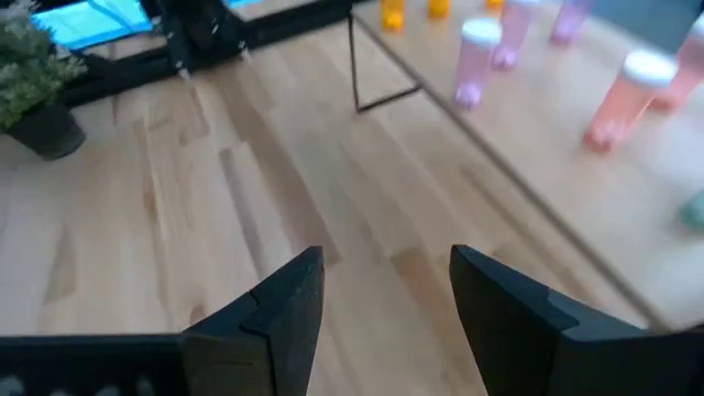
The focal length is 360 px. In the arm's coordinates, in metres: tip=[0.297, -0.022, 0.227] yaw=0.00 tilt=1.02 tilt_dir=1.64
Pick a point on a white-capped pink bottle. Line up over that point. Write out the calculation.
White-capped pink bottle: at (507, 56)
Going straight down, the gripper lands at: (401, 395)
Offset right in the image: about 0.109 m
Offset up in the image: about 0.234 m
Image right, in the arm's axes = (cos(yaw), sin(yaw)) = (cos(0.00), sin(0.00)) = (1.000, 0.000)
Image up, in the arm's axes = (-sin(yaw), cos(yaw)) = (0.000, 1.000)
Move = offset right * image right + offset up * image up = 0.109 * (1.000, 0.000) + 0.234 * (0.000, 1.000) = (0.109, 0.234) m
Goal = tip + move = (0.297, -0.022) + (0.109, 0.234) = (0.406, 0.212) m
Length of the move = sqrt(0.109^2 + 0.234^2) = 0.258 m
Lined up to begin with (within 0.02 m)? 0.258 >= 0.02, so no
